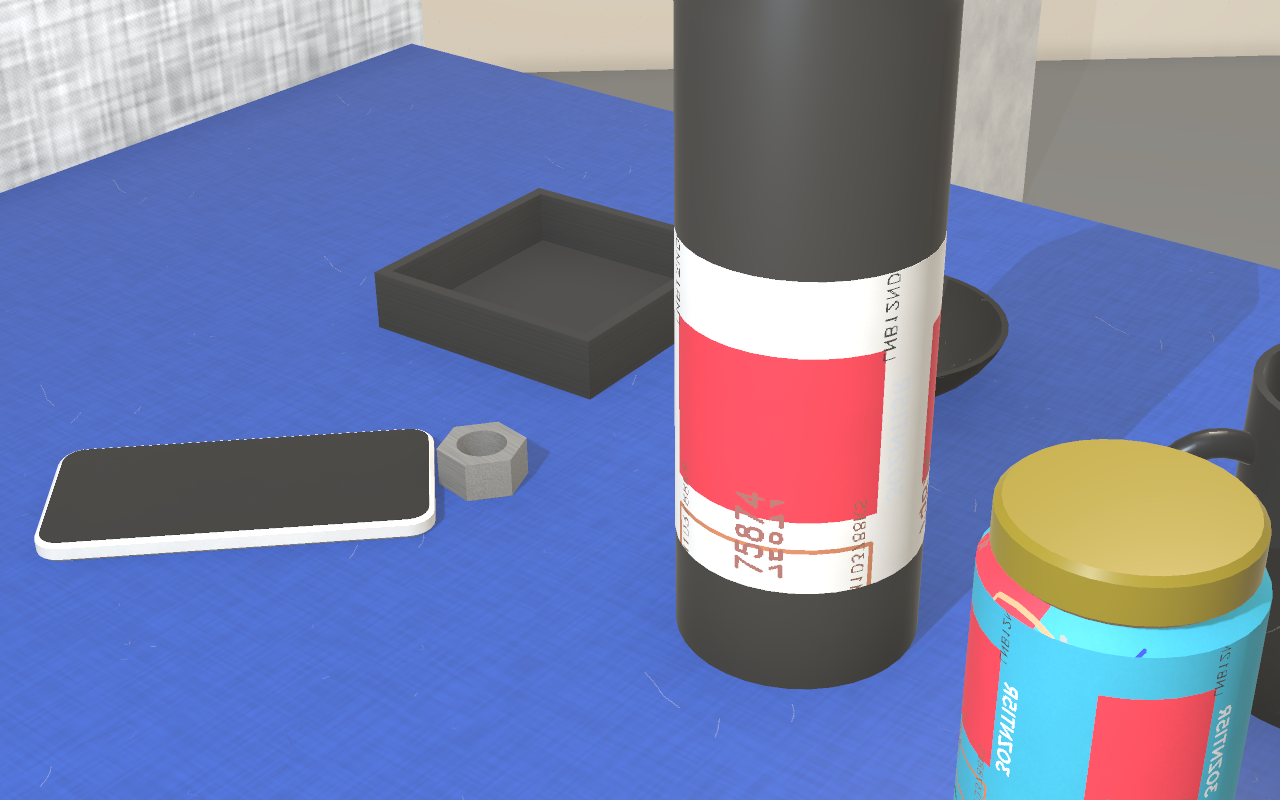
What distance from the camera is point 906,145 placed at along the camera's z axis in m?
0.542

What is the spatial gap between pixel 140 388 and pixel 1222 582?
540 mm

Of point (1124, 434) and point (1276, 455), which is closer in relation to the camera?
point (1276, 455)

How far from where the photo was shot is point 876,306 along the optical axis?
564mm

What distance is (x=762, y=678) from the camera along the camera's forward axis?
63.2cm

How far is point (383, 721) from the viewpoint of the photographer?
2.031 feet

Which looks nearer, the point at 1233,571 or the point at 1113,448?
the point at 1233,571

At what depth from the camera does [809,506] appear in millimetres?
595

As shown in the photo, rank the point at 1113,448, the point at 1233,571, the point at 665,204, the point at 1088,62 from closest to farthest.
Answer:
the point at 1233,571, the point at 1113,448, the point at 665,204, the point at 1088,62

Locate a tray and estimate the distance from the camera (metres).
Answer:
(546, 280), 0.914 metres

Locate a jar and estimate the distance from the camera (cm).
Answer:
(1114, 628), 43.5 cm

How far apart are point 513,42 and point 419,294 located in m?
2.733

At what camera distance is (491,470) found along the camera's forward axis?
73.5cm

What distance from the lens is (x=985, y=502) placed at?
73.5cm

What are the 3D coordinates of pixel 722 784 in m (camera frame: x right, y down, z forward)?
(0.027, 0.124, 0.589)

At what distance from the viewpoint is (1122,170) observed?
306.2 centimetres

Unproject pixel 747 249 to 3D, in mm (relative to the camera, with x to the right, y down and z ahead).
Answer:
(33, -46, 557)

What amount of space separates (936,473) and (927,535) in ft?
0.155

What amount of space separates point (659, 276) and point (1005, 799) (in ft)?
1.580
